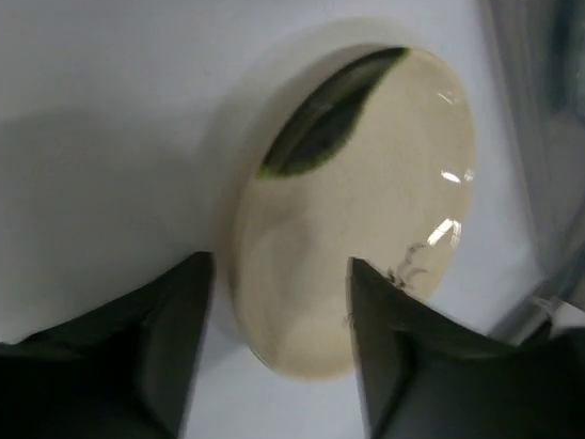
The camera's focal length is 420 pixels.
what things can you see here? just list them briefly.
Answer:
a cream plate with a dark green patch, a pale surface, dark gripper fingers
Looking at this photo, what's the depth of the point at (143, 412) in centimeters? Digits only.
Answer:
8.9
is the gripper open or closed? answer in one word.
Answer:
open
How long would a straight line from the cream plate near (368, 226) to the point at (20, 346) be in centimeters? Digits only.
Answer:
16.5
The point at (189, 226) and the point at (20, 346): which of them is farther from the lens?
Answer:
point at (189, 226)
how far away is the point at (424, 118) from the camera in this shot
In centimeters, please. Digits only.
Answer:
20.9
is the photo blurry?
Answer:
yes, the photo looks blurry.
